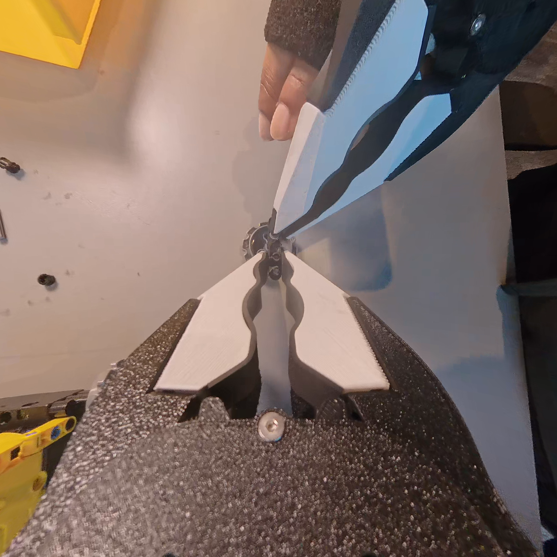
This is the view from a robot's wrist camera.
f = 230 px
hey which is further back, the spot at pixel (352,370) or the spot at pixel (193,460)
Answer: spot at pixel (352,370)
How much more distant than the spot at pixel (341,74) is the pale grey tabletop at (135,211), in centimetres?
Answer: 8.5
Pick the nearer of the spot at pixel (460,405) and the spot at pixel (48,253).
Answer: spot at pixel (48,253)
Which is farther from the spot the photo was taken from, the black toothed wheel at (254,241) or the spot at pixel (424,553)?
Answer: black toothed wheel at (254,241)
